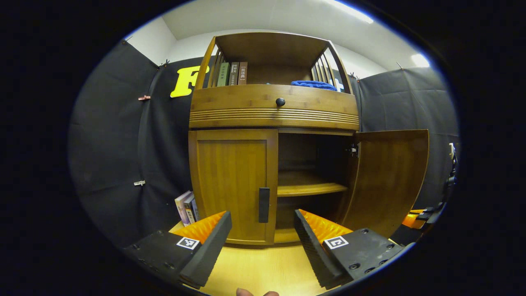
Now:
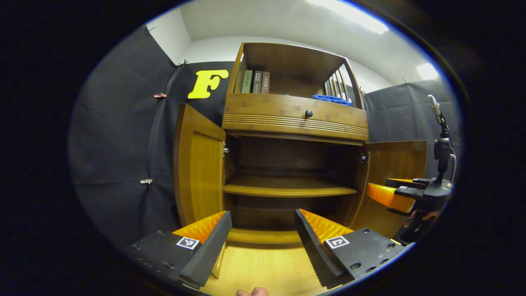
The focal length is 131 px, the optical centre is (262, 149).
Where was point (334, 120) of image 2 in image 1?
[313, 107]
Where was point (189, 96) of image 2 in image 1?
[171, 95]
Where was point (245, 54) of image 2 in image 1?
[219, 47]
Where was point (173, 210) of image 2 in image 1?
[168, 209]
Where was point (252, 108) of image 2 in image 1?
[217, 102]
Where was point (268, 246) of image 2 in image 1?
[256, 245]
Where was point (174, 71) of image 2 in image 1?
[156, 72]
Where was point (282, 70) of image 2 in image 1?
[262, 59]
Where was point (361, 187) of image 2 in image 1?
[351, 183]
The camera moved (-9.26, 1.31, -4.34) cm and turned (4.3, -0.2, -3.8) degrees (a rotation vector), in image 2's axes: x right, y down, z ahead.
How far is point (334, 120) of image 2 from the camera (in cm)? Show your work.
Same point in image 1: (313, 107)
Lens distortion: too large to triangulate
Depth ≈ 42.1 cm
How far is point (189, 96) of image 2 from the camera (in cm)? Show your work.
Same point in image 1: (171, 95)
Lens distortion: too large to triangulate
Depth ≈ 83.1 cm
